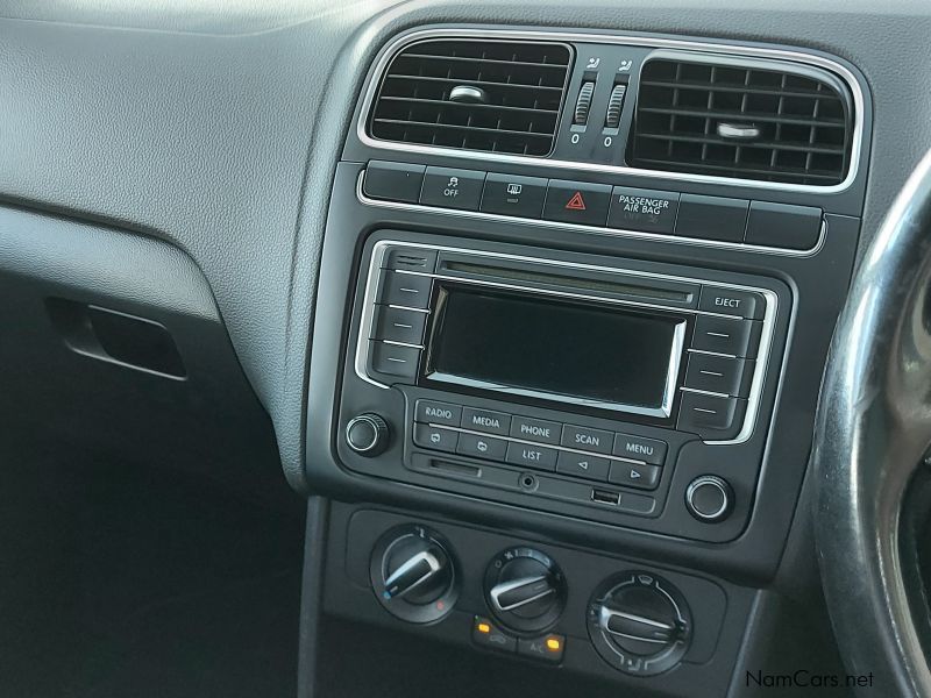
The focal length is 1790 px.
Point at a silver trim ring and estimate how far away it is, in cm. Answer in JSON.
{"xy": [625, 41], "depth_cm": 87.4}
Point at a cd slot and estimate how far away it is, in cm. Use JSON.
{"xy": [571, 279], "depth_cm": 86.7}
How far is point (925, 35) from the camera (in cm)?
83.4
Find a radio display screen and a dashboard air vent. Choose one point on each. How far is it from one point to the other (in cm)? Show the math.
Radio display screen: pixel (555, 349), depth ≈ 87.3 cm
Dashboard air vent: pixel (743, 121), depth ≈ 84.9 cm
Gap in the image plane ≈ 13.9 cm
Depth gap = 87.3 − 84.9 = 2.4 cm
Straight-line distance = √(gap in the image plane² + depth gap²) = √(13.9² + 2.4²) = 14.1 cm
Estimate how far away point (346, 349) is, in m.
0.909
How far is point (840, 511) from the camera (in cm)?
67.3
